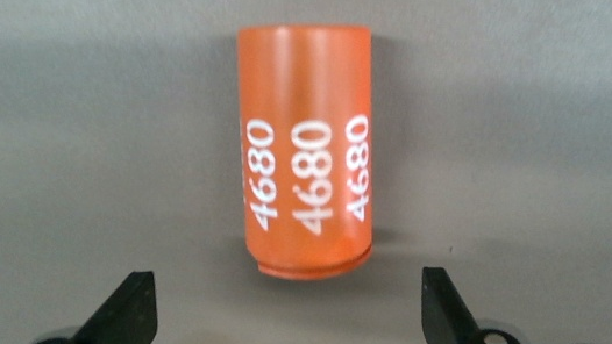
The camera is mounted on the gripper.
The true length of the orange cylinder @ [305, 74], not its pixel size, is 8.1 centimetres.
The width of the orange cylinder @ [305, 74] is 4.3 centimetres.
